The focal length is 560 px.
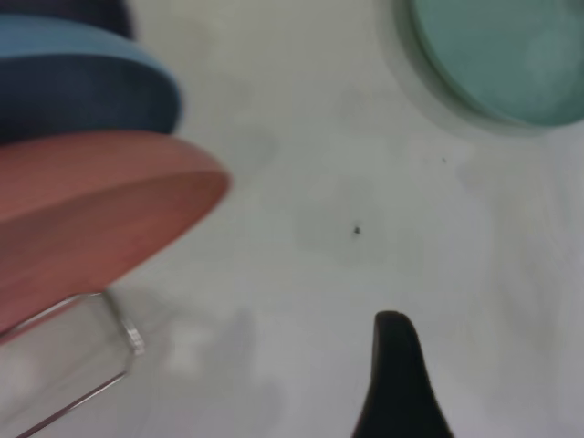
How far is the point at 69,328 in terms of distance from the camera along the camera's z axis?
0.300 meters

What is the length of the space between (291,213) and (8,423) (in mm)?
193

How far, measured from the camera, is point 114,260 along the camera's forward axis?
280mm

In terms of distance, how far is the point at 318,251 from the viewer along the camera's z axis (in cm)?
36.0

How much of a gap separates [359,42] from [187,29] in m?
0.121

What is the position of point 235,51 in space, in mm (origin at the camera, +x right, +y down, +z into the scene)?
(-40, -112, 361)

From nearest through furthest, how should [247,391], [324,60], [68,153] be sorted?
[68,153] → [247,391] → [324,60]

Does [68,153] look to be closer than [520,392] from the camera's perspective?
Yes

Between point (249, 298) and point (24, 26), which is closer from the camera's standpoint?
point (24, 26)

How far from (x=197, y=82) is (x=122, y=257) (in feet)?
0.417

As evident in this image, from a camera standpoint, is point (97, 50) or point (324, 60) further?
point (324, 60)

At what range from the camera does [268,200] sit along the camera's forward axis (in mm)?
353

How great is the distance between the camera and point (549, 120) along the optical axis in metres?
0.430

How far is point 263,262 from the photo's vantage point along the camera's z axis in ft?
1.133

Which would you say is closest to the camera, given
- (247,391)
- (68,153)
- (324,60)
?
(68,153)

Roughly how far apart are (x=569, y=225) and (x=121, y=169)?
0.398 meters

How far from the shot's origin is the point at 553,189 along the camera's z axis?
443mm

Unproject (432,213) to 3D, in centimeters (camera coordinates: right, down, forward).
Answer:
(9.6, -0.9, 39.7)

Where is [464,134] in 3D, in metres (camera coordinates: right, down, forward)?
(0.124, -0.068, 0.419)

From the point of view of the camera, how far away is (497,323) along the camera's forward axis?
0.403 meters

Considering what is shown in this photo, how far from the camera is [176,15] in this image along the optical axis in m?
0.351

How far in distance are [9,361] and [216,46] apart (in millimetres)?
218

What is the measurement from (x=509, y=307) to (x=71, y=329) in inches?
11.61
